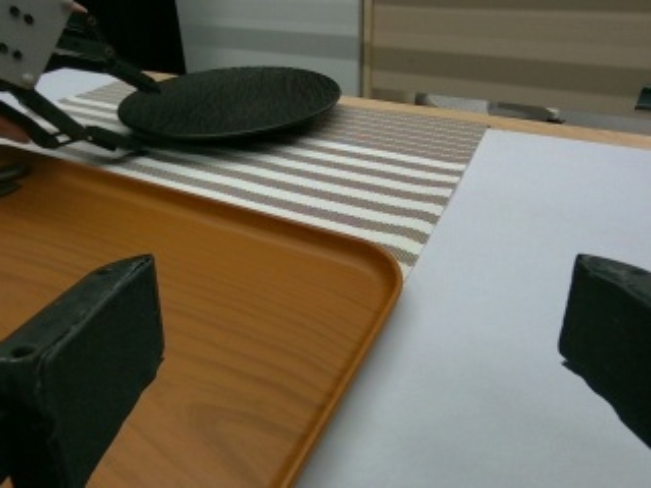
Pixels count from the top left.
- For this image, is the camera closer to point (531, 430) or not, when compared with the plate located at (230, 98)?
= yep
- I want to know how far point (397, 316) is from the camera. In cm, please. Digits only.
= 20.8
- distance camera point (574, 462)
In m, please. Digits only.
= 0.150
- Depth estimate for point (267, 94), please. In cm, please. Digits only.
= 45.6
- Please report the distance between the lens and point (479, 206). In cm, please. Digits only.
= 28.7
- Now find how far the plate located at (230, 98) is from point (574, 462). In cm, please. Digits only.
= 41.7
